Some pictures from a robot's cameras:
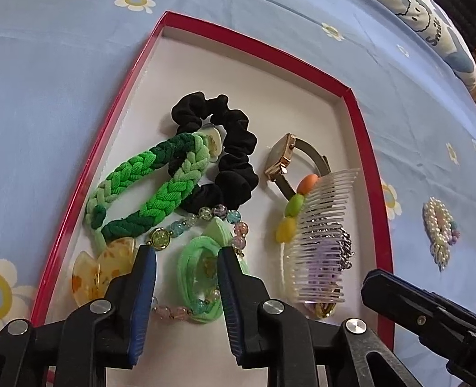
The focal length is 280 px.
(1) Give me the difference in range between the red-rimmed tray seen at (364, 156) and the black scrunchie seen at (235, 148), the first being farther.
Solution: Approximately 6.0 cm.
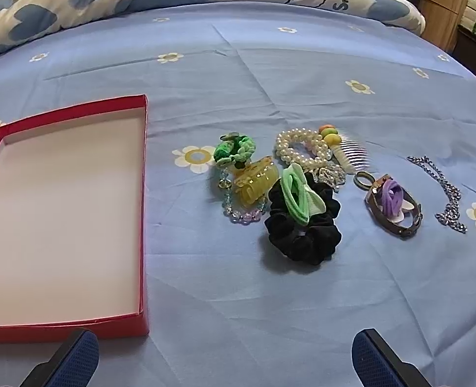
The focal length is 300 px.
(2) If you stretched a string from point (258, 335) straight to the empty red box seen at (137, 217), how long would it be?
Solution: Approximately 13.5 cm.
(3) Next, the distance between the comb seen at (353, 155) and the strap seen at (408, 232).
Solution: Approximately 10.7 cm.
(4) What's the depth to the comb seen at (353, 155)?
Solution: Approximately 31.3 cm.
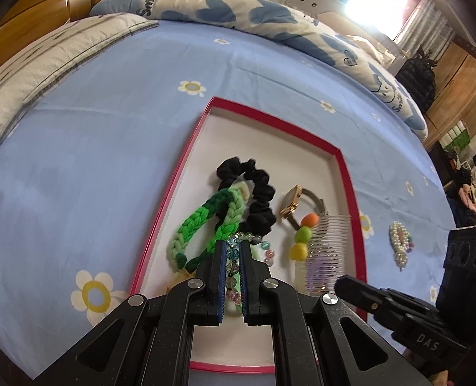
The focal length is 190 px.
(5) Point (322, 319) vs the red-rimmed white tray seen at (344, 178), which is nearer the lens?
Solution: Point (322, 319).
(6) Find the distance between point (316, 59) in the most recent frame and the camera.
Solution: Approximately 61.7 cm.
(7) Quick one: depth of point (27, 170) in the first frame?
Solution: Approximately 12.9 cm.
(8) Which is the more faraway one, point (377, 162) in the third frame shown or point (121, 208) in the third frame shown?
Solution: Point (377, 162) in the third frame shown.
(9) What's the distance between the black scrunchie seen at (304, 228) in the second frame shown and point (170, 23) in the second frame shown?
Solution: Approximately 68.0 cm.
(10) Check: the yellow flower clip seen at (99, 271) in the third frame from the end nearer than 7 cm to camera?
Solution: No.
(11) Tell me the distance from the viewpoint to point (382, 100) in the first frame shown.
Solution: Approximately 35.8 cm.
